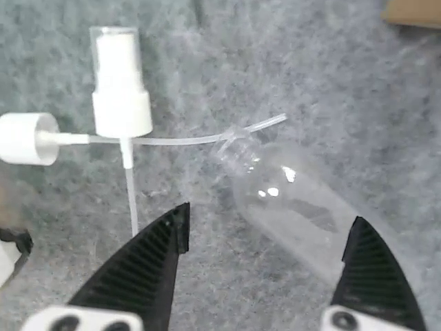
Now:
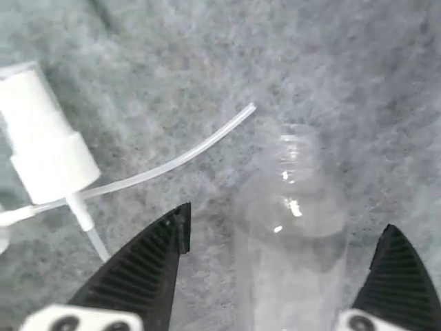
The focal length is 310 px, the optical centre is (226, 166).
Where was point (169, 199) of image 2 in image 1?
[192, 165]
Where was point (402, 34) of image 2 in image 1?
[409, 100]
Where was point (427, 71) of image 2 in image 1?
[418, 133]
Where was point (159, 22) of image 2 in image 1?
[237, 30]
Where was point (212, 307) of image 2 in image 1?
[193, 261]
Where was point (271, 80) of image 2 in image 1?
[303, 101]
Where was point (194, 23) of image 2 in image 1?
[263, 40]
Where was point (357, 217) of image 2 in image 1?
[329, 226]
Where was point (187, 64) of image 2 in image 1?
[246, 68]
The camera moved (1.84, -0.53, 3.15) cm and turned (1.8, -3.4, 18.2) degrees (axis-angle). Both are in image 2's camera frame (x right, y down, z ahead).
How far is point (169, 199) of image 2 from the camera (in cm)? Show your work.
Same point in image 1: (192, 165)
Lens distortion: small
Corrected for the turn = (192, 165) rotated by (-1.8, 3.4, -18.2) degrees = (213, 182)
Parallax in x = 213 - 169 = 44 px
Pixels from centre = 213 - 226 = -13 px
Depth = (focal length * move right - pixels from centre * move ahead) / parallax = (310 * 1.84 - (-13) * 3.15) / 44 = (570.4 - (-40.95)) / 44 = 611.35 / 44 = 13.9 cm
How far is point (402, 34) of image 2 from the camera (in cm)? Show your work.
Same point in image 1: (409, 100)
Lens distortion: small
Corrected for the turn = (409, 100) rotated by (-1.8, 3.4, -18.2) degrees = (403, 50)
Parallax in y = 50 - 34 = 16 px
Pixels from centre = 50 - 166 = -116 px
Depth = (focal length * move down - pixels from centre * move ahead) / parallax = (310 * (-0.53) - (-116) * 3.15) / 16 = (-164.3 - (-365.4)) / 16 = 201.1 / 16 = 12.6 cm
